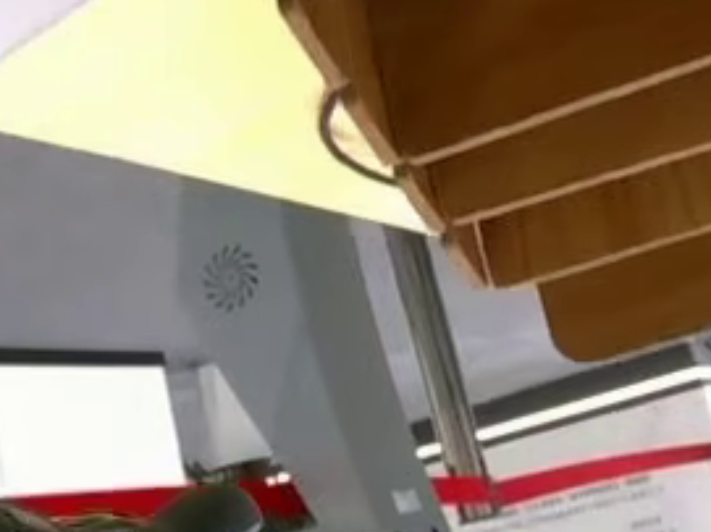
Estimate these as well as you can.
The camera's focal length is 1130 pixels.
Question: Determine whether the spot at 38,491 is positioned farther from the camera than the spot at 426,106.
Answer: yep

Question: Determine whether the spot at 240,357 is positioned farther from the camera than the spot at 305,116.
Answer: yep

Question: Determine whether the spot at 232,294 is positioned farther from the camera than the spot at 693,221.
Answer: yep

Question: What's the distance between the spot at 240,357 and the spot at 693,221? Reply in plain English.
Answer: Close to 1.34 m.

